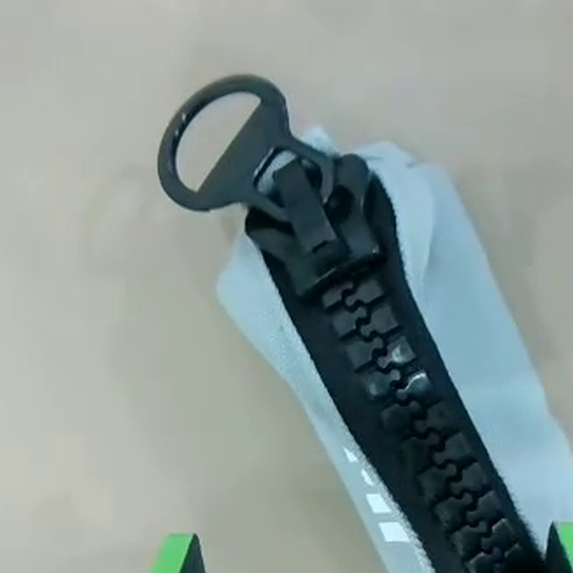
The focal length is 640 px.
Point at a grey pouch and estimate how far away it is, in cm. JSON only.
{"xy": [396, 346], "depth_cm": 13.8}
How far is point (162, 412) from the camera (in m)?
0.233
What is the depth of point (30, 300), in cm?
22.9
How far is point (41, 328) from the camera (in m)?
0.231
